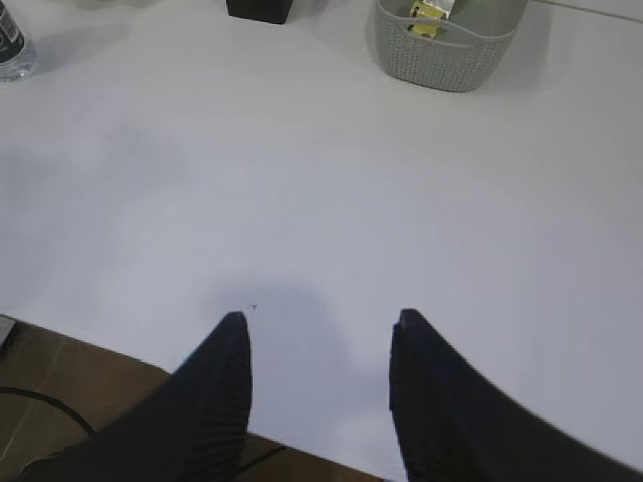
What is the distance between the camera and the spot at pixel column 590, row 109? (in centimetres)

54.8cm from the camera.

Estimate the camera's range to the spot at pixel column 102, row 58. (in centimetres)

Maybe 58.7cm.

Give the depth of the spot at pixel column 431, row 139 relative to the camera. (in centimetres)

Its depth is about 53.0cm.

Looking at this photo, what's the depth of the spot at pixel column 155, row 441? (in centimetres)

It's about 6.8cm away.

